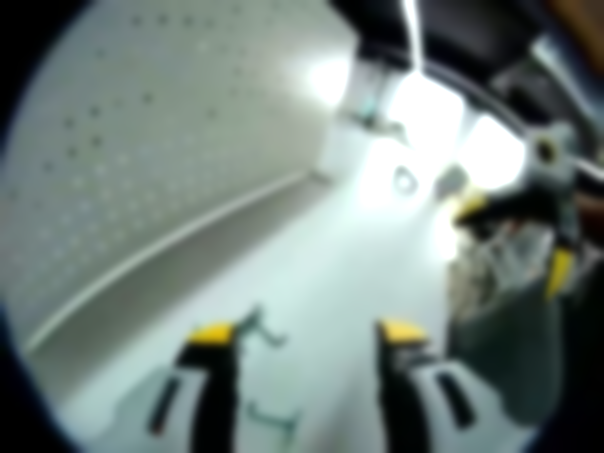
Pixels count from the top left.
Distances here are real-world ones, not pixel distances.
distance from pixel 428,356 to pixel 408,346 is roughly 0.5 inches
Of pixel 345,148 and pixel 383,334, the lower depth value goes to pixel 383,334.
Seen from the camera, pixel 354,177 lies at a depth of 21.5 inches.
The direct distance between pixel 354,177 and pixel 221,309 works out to 19.3 inches.
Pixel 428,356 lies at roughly 2.5 inches from the camera.
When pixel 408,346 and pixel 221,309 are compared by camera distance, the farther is pixel 221,309.
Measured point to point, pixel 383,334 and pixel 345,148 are 32.9 inches apart.
